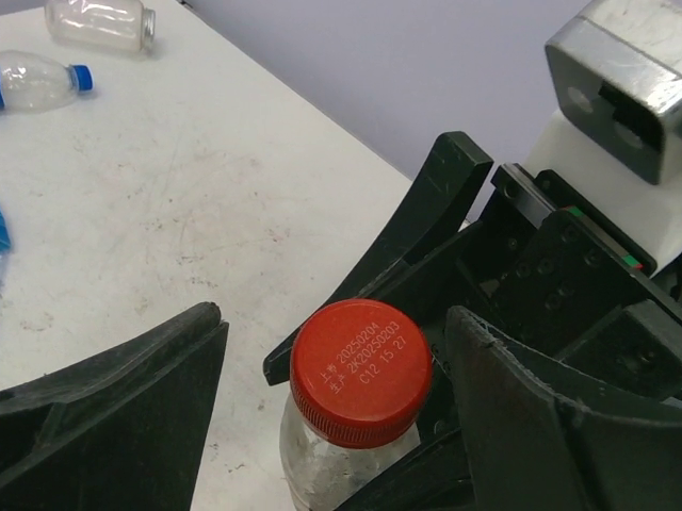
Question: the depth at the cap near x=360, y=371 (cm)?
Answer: about 12.0cm

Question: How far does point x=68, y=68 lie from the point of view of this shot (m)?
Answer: about 0.559m

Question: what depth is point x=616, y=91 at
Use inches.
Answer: about 4.3in

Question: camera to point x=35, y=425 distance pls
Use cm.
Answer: about 6.3cm

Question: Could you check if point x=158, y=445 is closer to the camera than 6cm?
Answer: no

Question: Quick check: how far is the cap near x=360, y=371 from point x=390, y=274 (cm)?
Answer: about 6.0cm

